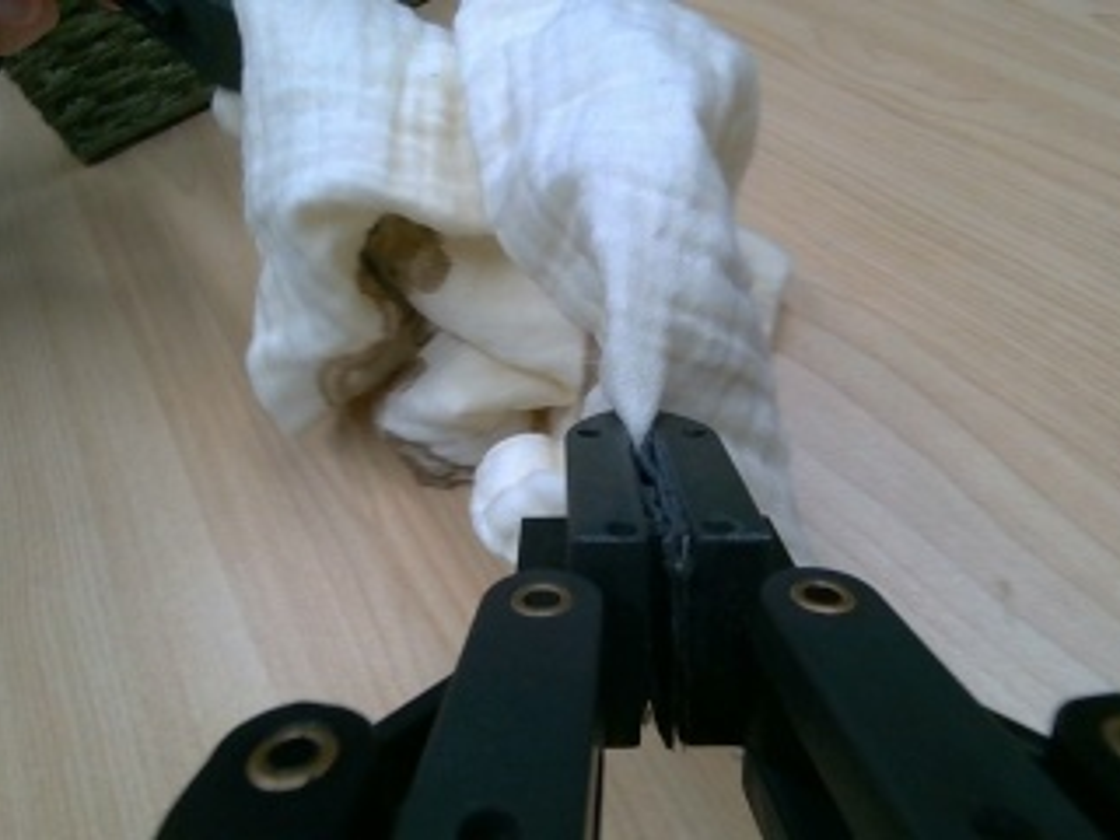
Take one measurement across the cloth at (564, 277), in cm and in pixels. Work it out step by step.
True size ≈ 13.3 cm
Opposite edges: (259, 281), (780, 275)
Apparent size = √((780 - 259)² + (281 - 275)²) = 521 px
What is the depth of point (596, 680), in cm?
6.2
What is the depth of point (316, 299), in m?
0.165
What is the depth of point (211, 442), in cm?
22.0
